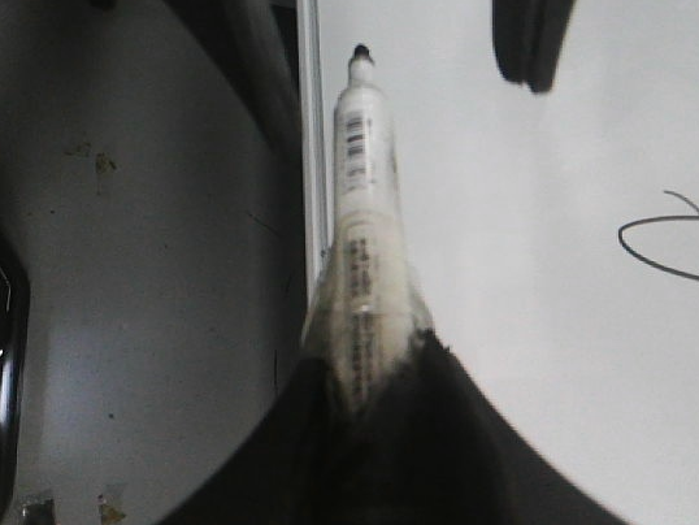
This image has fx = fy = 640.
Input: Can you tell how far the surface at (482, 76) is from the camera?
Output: 37.2 centimeters
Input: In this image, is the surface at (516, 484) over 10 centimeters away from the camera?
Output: no
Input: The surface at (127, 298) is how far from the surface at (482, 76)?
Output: 82.6 centimeters
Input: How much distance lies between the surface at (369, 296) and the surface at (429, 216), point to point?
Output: 26.6 centimeters
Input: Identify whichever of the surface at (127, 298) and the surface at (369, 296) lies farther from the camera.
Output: the surface at (127, 298)
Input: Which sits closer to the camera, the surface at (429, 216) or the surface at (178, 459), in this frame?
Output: the surface at (429, 216)
